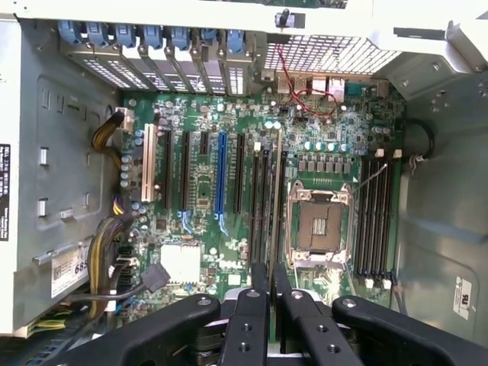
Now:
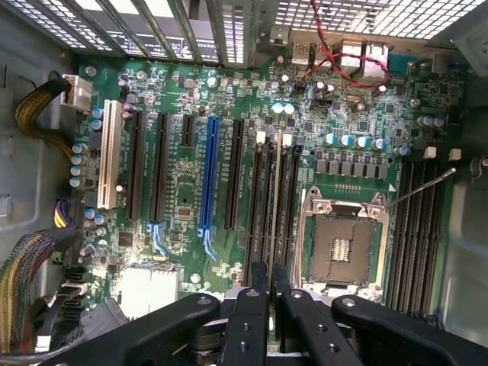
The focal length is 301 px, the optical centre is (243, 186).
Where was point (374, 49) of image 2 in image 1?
[334, 82]
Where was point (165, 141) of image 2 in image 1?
[188, 151]
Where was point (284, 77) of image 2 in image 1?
[273, 102]
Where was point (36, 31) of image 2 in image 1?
[98, 79]
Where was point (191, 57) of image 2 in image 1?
[205, 90]
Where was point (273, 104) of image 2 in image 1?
[265, 121]
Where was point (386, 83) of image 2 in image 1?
[346, 104]
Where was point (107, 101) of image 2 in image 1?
[146, 125]
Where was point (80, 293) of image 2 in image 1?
[130, 264]
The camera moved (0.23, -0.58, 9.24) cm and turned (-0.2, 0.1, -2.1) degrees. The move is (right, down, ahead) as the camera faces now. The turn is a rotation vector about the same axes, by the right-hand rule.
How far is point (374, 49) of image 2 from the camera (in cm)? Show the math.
Match in image 1: (334, 82)
Lens distortion: small
With the camera's turn undone = (334, 82) rotated by (0.2, -0.1, 2.1) degrees = (337, 84)
Disparity in x = 337 - 374 = -37 px
Pixels from centre = 337 - 243 = 94 px
Depth = (focal length · move right - pixels from centre · move ahead) / disparity = (301 · 0.23 - 94 · 9.24) / (-37) = (69.23 - 868.56) / (-37) = -799.33 / (-37) = 21.6 cm
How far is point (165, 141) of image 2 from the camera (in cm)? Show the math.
Match in image 1: (188, 151)
Lens distortion: small
With the camera's turn undone = (188, 151) rotated by (0.2, -0.1, 2.1) degrees = (189, 148)
Disparity in x = 189 - 165 = 24 px
Pixels from centre = 189 - 243 = -54 px
Depth = (focal length · move right - pixels from centre · move ahead) / disparity = (301 · 0.23 - (-54) · 9.24) / 24 = (69.23 - (-498.96)) / 24 = 568.19 / 24 = 23.7 cm
